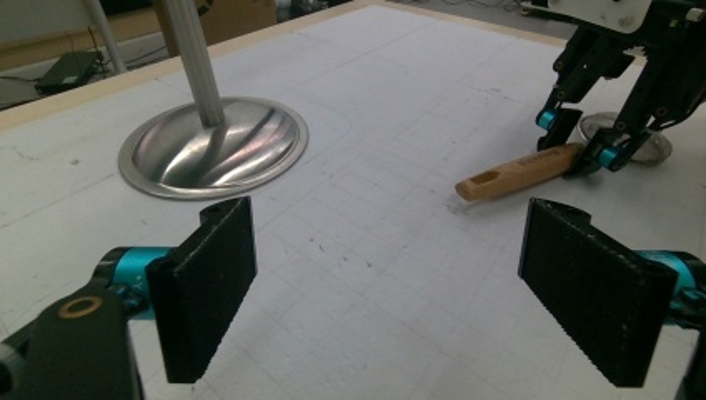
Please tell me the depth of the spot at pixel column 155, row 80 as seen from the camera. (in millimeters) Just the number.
386
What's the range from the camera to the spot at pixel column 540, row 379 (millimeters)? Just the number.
164
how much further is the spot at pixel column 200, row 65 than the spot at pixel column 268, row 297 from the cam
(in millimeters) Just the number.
61
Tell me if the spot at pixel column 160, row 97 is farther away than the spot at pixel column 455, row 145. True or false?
True.
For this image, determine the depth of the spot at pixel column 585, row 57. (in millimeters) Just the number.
258
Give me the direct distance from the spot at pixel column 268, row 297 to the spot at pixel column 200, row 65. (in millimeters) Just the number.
172
